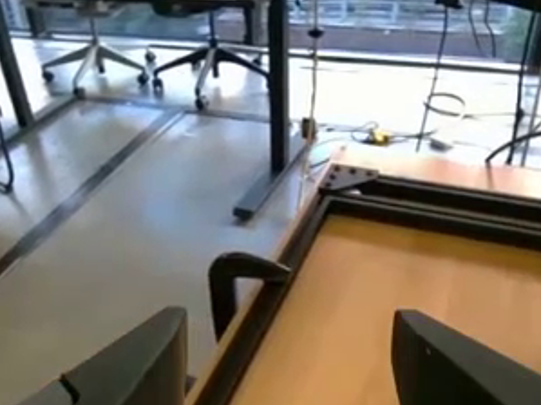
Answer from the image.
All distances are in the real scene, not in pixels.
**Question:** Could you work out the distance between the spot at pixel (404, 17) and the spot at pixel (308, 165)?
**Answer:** About 146 cm apart.

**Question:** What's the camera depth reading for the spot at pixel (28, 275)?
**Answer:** 194 cm.

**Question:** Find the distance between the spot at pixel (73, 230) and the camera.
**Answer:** That's 216 cm.

